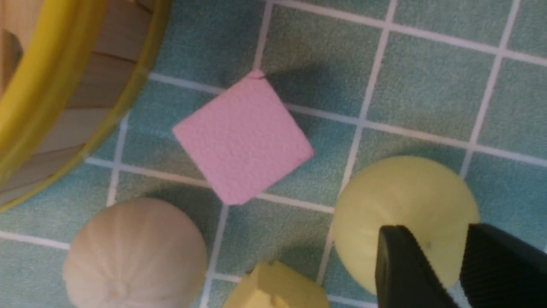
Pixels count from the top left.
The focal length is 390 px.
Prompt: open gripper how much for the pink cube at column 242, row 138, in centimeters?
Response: 3.5 cm

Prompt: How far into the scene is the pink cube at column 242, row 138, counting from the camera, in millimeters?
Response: 129 mm

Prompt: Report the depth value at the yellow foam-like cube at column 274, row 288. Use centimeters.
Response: 14.4 cm

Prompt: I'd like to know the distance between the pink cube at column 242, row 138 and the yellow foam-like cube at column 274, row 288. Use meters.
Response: 0.058 m

